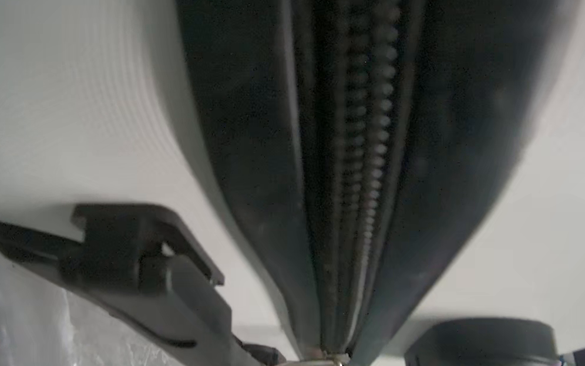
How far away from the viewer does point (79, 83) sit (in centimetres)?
5.7

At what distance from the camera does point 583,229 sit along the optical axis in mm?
78

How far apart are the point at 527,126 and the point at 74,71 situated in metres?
0.063

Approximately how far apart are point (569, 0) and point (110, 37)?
55 mm

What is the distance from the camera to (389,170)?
6.0cm

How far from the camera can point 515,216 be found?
74mm

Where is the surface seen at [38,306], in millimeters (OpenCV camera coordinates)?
(-92, 42, 127)

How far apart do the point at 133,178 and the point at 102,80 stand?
18mm

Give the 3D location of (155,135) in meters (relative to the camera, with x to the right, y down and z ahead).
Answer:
(-0.023, -0.007, 0.063)

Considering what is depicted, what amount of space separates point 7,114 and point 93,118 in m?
0.015

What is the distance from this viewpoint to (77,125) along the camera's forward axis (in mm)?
61

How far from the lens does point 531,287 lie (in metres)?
0.096

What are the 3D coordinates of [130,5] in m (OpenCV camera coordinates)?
(-0.022, -0.022, 0.052)

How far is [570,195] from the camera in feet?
0.229

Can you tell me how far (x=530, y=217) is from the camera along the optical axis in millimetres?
74

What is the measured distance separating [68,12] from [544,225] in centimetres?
8.3

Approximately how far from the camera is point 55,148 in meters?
0.064

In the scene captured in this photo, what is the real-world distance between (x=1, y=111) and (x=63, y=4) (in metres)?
0.022
